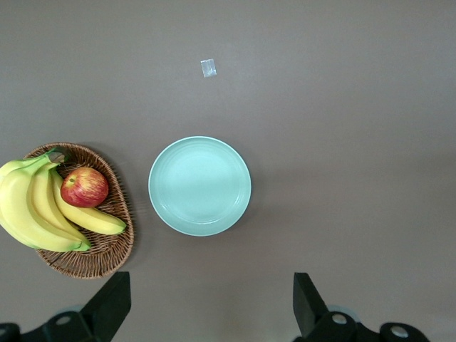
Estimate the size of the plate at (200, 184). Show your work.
True size ≈ 19.6 cm
Opposite edges: (149, 186), (251, 186)
Size in the image = 251 - 149 = 102 px
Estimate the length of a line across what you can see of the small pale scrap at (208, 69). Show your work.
True size ≈ 3.1 cm
Opposite edges: (207, 59), (210, 76)
Size in the image = √((210 - 207)² + (76 - 59)²) = 17 px
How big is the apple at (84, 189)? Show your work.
True size ≈ 7.1 cm
Opposite edges: (84, 167), (84, 206)
Size in the image = 206 - 167 = 39 px
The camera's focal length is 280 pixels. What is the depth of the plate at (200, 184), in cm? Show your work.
Depth = focal length × true size / size in the image = 280 × 19.6 / 102 = 53.8 cm
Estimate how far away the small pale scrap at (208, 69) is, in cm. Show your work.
Depth = focal length × true size / size in the image = 280 × 3.1 / 17 = 51.1 cm
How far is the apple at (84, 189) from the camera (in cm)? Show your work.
Depth = focal length × true size / size in the image = 280 × 7.1 / 39 = 51.0 cm
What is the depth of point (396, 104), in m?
0.527
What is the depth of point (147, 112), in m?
0.526
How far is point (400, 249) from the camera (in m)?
0.586
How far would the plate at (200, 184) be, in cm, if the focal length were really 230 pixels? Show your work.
Depth = focal length × true size / size in the image = 230 × 19.6 / 102 = 44.2 cm
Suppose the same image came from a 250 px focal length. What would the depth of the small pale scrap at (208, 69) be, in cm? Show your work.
Depth = focal length × true size / size in the image = 250 × 3.1 / 17 = 45.6 cm
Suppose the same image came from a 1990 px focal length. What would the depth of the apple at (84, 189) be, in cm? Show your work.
Depth = focal length × true size / size in the image = 1990 × 7.1 / 39 = 362.3 cm
